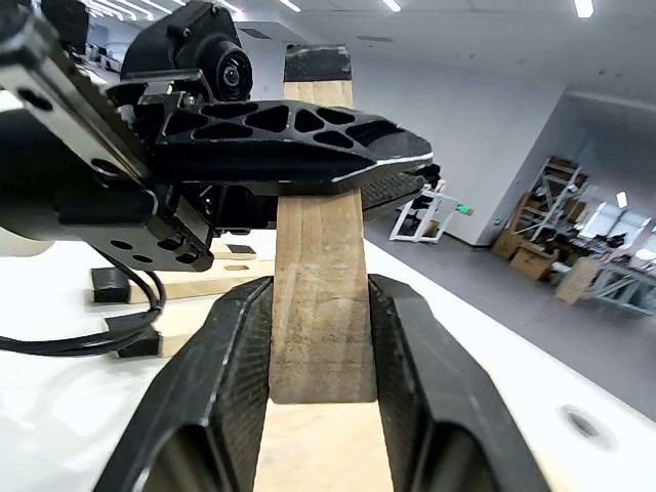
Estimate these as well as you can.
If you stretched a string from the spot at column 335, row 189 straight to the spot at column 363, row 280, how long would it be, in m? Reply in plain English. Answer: Going straight from the spot at column 335, row 189 to the spot at column 363, row 280 covers 0.030 metres.
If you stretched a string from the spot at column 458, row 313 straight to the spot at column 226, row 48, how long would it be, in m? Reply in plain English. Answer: Going straight from the spot at column 458, row 313 to the spot at column 226, row 48 covers 0.464 metres.
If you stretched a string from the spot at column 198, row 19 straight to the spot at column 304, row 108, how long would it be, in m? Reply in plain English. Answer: Going straight from the spot at column 198, row 19 to the spot at column 304, row 108 covers 0.064 metres.
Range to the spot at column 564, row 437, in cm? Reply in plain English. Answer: From the viewpoint of this photo, the spot at column 564, row 437 is 29.7 centimetres away.
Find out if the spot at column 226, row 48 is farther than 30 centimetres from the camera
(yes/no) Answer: No.
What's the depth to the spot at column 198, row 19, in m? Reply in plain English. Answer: Relative to the camera, the spot at column 198, row 19 sits at a depth of 0.116 metres.
